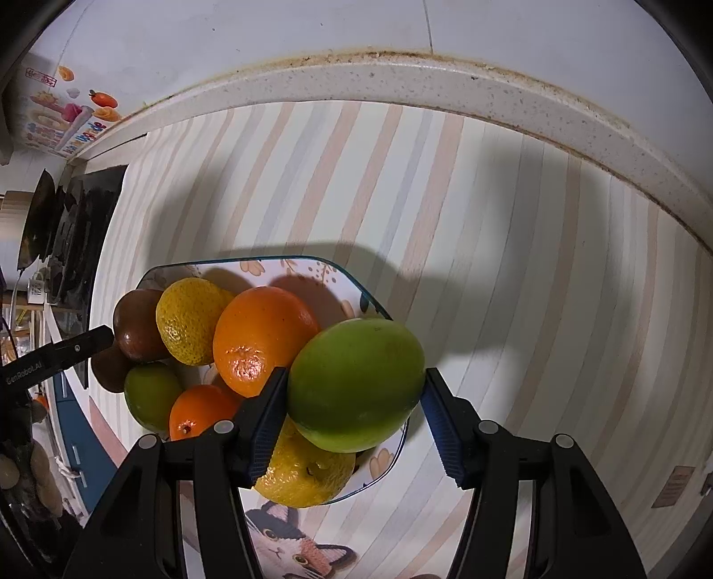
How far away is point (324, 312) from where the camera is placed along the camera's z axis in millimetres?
162

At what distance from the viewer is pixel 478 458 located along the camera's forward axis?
0.205 ft

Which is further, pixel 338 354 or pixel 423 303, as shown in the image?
pixel 423 303

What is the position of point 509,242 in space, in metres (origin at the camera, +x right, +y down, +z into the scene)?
(0.094, -0.037, 0.147)

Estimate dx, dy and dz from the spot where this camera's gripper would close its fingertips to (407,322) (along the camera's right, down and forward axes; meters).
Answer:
(0.031, -0.025, 0.033)

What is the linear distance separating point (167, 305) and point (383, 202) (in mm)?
153

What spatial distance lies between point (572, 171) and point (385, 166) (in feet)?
0.46

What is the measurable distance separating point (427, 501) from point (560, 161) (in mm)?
255

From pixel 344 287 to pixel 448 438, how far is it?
95mm

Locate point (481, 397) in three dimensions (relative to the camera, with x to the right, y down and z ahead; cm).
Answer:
(7.6, 5.7, 14.6)

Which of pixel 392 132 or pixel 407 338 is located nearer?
pixel 407 338

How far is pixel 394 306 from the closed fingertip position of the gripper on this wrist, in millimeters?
54

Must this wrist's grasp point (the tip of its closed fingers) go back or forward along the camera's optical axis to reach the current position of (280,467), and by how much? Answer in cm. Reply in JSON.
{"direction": "back", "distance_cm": 2.2}

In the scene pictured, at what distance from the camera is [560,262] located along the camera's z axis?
0.14 meters

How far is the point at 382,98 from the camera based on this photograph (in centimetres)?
17.0

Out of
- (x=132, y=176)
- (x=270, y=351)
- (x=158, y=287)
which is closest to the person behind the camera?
(x=270, y=351)

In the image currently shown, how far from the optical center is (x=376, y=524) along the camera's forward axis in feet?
0.51

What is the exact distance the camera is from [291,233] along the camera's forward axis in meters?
0.19

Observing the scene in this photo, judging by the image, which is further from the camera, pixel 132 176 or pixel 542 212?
pixel 132 176

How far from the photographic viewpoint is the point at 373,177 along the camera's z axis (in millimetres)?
174

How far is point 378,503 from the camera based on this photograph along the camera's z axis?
158 millimetres

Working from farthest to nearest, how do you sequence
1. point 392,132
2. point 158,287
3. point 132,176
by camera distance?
point 132,176 > point 158,287 > point 392,132

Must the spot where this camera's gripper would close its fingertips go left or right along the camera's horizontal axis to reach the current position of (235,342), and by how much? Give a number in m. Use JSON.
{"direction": "left", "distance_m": 0.061}

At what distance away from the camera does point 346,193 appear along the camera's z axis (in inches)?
7.02

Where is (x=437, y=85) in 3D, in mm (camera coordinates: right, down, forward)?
(57, -147, 138)

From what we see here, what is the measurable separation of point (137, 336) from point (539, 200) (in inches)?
11.51

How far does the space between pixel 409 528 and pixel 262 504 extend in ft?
0.41
